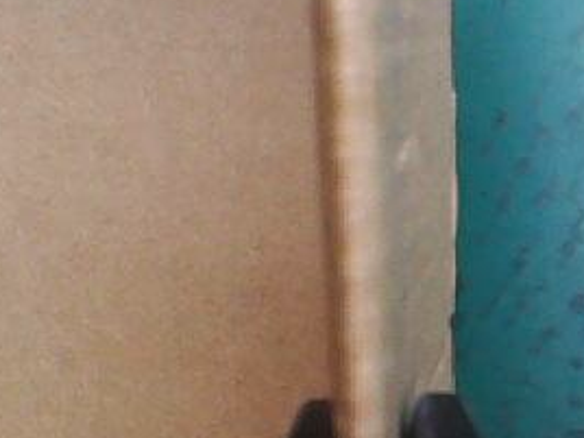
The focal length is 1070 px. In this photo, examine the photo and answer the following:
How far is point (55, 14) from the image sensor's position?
18.3 cm

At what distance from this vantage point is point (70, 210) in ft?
0.618

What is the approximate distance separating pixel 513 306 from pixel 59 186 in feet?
0.315

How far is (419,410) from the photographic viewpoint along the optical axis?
0.112m

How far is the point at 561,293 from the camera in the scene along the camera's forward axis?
220 millimetres

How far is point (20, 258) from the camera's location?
192mm

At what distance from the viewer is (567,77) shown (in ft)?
0.735

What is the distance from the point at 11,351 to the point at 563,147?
116 millimetres

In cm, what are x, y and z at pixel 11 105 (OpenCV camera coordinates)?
(-4.8, -1.9, 18.8)

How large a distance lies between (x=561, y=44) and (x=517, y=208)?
0.036m

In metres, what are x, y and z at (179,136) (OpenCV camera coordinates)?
(-0.019, -0.014, 0.181)

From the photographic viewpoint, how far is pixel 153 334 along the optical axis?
18.8 cm

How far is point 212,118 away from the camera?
0.179 meters

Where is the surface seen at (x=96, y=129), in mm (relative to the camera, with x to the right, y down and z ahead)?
(-33, -15, 185)

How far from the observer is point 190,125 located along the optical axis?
0.591 ft

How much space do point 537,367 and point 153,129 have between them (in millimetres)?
95
